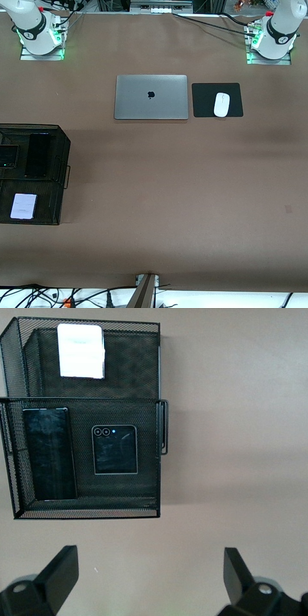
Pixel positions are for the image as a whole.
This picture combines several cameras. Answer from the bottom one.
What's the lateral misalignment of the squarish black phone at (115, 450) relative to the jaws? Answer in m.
Left by 0.076 meters.
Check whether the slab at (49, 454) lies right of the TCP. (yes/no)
No.
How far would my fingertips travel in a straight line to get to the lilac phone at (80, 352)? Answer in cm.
Around 38.7 centimeters.
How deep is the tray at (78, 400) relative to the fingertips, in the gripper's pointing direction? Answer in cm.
Around 24.4 centimeters.
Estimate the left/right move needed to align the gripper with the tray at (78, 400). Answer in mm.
Left by 130 millimeters.
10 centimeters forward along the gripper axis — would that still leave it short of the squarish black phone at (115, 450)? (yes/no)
Yes.
